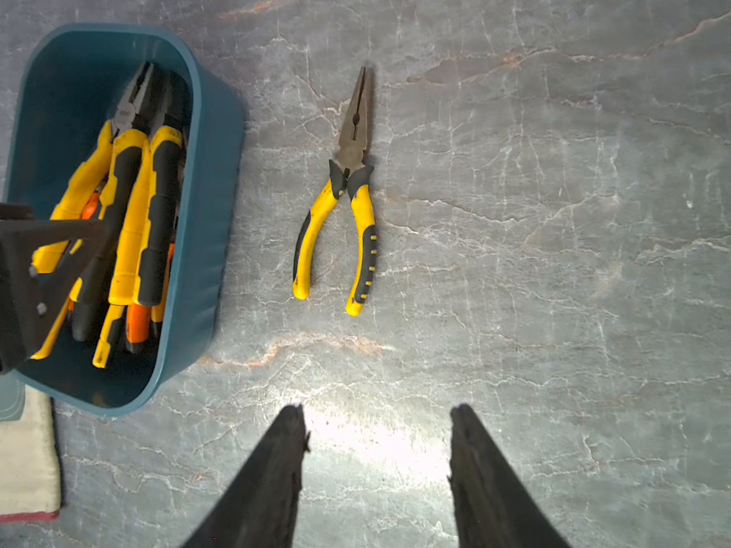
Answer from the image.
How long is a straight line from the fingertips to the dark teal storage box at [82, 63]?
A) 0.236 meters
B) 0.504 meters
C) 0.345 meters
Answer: C)
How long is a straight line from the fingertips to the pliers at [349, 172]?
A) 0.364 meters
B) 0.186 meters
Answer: B)
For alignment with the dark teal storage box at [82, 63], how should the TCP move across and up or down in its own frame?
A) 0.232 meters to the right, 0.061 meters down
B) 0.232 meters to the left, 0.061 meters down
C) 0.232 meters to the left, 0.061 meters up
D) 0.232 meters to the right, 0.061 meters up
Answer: C)
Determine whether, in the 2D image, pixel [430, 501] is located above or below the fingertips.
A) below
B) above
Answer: A)
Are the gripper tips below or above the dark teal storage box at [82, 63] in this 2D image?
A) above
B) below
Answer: B)
